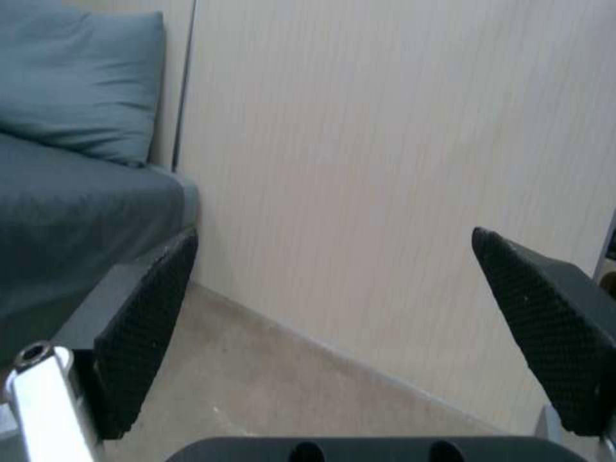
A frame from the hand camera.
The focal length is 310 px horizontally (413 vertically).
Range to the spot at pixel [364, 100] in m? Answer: 0.943 m
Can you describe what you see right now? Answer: Between my two dark gripper fingers I see a pale wall-like panel and a brownish floor, with a dark grey-blue cushioned seat and a pillow on the left.
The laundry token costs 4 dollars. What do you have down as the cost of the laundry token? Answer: 4 dollars
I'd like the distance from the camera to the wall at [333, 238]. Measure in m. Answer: 1.037 m
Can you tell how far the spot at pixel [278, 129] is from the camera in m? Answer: 1.046 m
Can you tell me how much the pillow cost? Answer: I can't tell its price from here.
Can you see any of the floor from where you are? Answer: Yes, part of the floor is in view.
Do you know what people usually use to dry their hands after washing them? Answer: A towel
